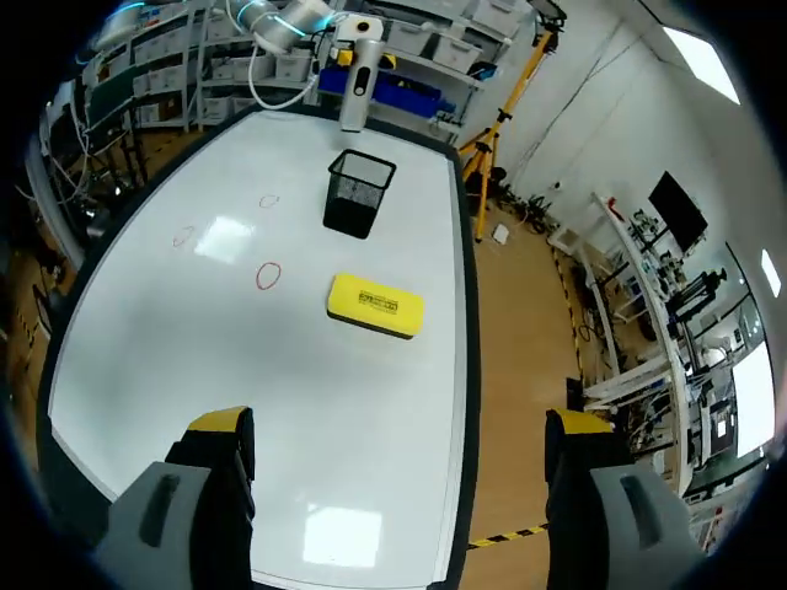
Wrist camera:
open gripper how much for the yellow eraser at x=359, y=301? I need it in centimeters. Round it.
Somewhere near 5 cm.
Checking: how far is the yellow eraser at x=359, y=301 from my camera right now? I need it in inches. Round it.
Close to 11 in.
